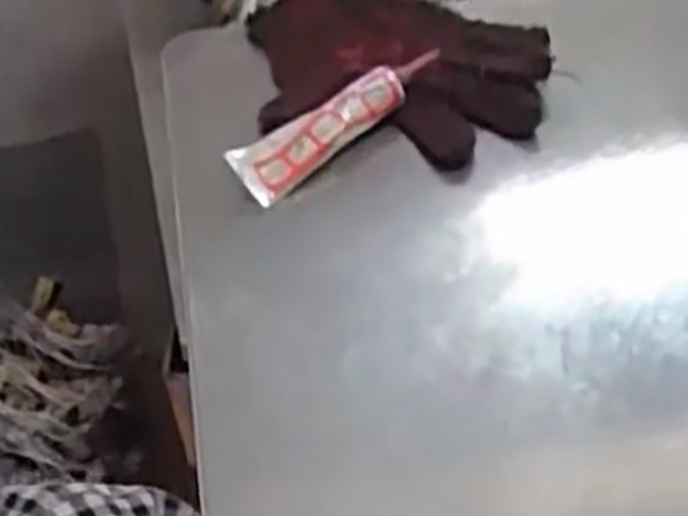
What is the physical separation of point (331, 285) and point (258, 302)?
4.0 centimetres

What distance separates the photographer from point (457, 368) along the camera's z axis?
545 mm

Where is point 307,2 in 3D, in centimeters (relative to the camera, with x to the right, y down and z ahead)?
(-2.0, -16.0, 73.7)

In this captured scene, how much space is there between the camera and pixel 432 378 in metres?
0.547

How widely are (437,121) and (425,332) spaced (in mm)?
147

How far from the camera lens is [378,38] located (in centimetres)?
70.1

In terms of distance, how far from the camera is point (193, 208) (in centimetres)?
64.0

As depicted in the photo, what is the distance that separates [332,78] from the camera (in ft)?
2.284

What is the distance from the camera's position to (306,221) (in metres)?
0.645

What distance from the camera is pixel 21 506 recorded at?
12.29 inches

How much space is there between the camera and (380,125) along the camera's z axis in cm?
66.7

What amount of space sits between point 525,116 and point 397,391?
0.207 m

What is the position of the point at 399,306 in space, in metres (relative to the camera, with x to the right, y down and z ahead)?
(0.030, 0.026, 0.576)

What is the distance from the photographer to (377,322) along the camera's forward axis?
571 mm

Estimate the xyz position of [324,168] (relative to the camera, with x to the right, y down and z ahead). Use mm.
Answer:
(-9, -49, 649)
